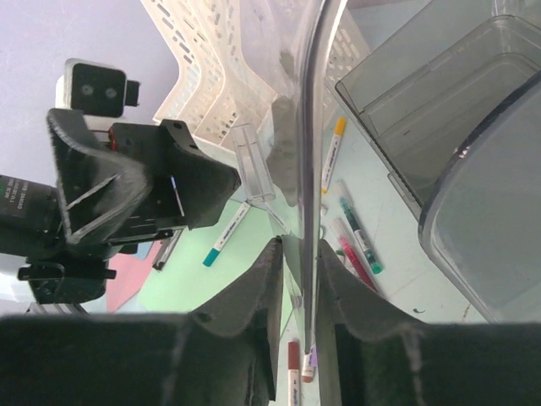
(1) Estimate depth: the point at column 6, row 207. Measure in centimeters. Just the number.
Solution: 30.8
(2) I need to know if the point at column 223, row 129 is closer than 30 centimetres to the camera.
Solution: no
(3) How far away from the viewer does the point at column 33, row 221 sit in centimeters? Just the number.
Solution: 31.6
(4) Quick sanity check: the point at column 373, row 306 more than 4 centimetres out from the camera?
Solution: yes
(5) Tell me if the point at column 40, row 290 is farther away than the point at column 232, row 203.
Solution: no
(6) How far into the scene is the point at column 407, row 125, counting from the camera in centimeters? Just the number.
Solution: 36.0
